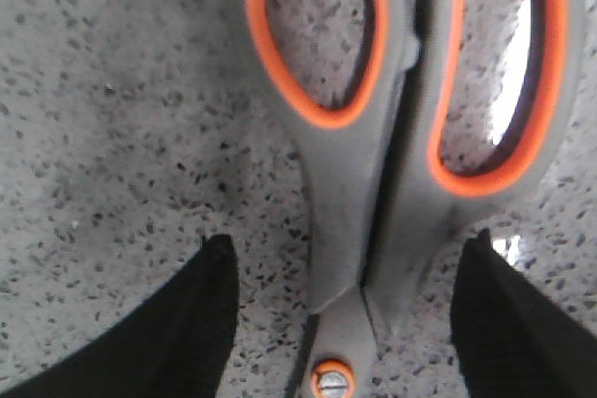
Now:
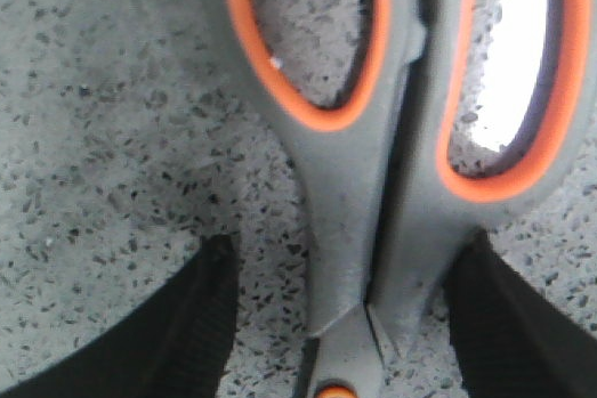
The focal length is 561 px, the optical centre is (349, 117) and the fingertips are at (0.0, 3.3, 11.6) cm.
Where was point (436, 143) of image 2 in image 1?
[428, 142]
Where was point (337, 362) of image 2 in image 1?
[334, 337]
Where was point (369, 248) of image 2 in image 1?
[366, 234]
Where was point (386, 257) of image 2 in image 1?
[381, 243]
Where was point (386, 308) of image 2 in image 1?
[380, 290]
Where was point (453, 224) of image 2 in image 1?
[442, 214]
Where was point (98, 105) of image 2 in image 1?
[121, 103]
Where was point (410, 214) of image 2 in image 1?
[403, 206]
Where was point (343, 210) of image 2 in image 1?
[342, 199]
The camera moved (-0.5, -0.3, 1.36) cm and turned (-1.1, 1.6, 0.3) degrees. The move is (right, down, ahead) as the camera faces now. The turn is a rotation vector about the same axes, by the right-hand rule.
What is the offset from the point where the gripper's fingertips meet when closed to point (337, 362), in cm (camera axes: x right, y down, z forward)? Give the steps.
Same point in image 1: (334, 337)
Lens distortion: small
Without the rotation = (334, 337) rotated by (1.1, -1.6, -0.3) degrees = (320, 325)
Disparity in y = 325 - 362 = -37 px
Pixels from centre = 325 - 117 = 208 px
Depth = (focal length * move down - pixels from centre * move ahead) / disparity = (561 * (-0.3) - 208 * 1.36) / (-37) = (-168.3 - 282.88) / (-37) = -451.18 / (-37) = 12.2 cm
Right of the camera = (x - centre x) * depth / focal length = (337 - 349) * 12.2 / 561 = -0.3 cm
Down from the camera = (y - centre y) * depth / focal length = (362 - 117) * 12.2 / 561 = 5.3 cm
Offset = (right, down, depth) - fingertips = (-0.3, 5.3, 12.2) - (0.0, 3.3, 11.6) = (-0.3, 2.0, 0.6) cm
Is that point where the fingertips would close? no
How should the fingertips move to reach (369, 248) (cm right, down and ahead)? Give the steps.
Same point in image 1: (366, 234)
Lens distortion: small
Without the rotation = (366, 234) rotated by (1.1, -1.6, -0.3) degrees = (351, 223)
Disparity in y = 223 - 248 = -25 px
Pixels from centre = 223 - 117 = 106 px
Depth = (focal length * move down - pixels from centre * move ahead) / disparity = (561 * (-0.3) - 106 * 1.36) / (-25) = (-168.3 - 144.16) / (-25) = -312.46 / (-25) = 12.5 cm
Right of the camera = (x - centre x) * depth / focal length = (369 - 349) * 12.5 / 561 = 0.4 cm
Down from the camera = (y - centre y) * depth / focal length = (248 - 117) * 12.5 / 561 = 2.9 cm
Offset = (right, down, depth) - fingertips = (0.4, 2.9, 12.5) - (0.0, 3.3, 11.6) = (0.4, -0.4, 0.9) cm
Is that point where the fingertips would close? maybe
